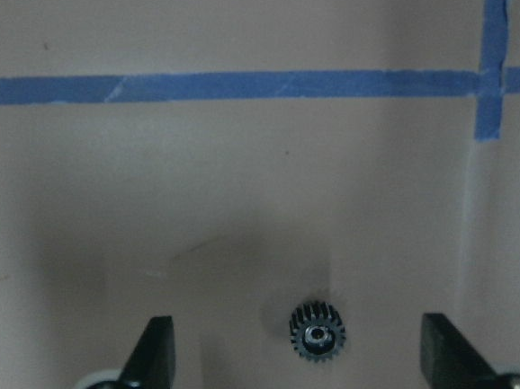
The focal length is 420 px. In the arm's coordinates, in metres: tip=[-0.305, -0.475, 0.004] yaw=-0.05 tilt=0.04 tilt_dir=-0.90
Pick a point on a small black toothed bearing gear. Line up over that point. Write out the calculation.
Small black toothed bearing gear: pixel (317, 326)
Where the gripper would land: (293, 315)
Offset right in the image ≈ 0.009 m
Offset up in the image ≈ -0.005 m
Image right, in the arm's axes = (cos(yaw), sin(yaw)) = (cos(-0.05), sin(-0.05)) = (0.999, -0.050)
Image up, in the arm's axes = (-sin(yaw), cos(yaw)) = (0.050, 0.999)
Move = offset right × image right + offset up × image up = 0.009 × (0.999, -0.050) + (-0.005) × (0.050, 0.999) = (0.009, -0.005) m
Target = tip + move = (-0.305, -0.475) + (0.009, -0.005) = (-0.296, -0.480) m
Length of the move = √(0.009² + (-0.005)²) = 0.010 m
Lined up before moving (within 0.02 m)? 0.010 < 0.02, so yes
